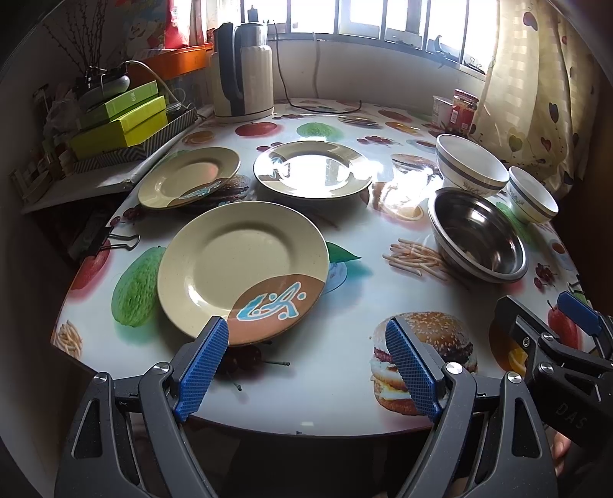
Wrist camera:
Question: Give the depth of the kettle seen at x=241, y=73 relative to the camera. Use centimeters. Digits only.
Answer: 36.4

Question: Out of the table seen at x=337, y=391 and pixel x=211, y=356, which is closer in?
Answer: pixel x=211, y=356

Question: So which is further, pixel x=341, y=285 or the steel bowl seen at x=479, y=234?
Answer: steel bowl seen at x=479, y=234

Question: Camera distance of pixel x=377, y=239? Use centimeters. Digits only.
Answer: 22.5

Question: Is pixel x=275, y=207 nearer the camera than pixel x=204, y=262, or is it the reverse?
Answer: pixel x=204, y=262

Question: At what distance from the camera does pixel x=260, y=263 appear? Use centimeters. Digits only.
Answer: 20.1

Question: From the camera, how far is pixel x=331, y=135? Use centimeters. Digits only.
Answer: 39.0

